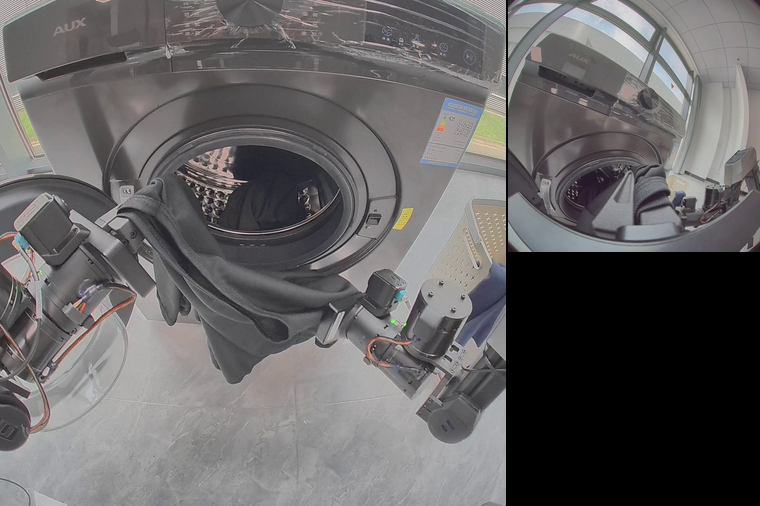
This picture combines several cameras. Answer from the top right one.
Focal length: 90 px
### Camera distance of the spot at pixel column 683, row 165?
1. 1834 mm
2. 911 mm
1. 1834 mm

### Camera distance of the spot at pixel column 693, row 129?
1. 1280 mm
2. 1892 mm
2. 1892 mm

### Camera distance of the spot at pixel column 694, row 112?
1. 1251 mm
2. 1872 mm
2. 1872 mm

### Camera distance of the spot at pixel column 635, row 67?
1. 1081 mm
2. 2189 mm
1. 1081 mm

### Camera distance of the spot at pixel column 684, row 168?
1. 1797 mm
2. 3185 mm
1. 1797 mm

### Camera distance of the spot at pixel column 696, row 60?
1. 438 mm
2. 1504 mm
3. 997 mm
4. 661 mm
2. 1504 mm

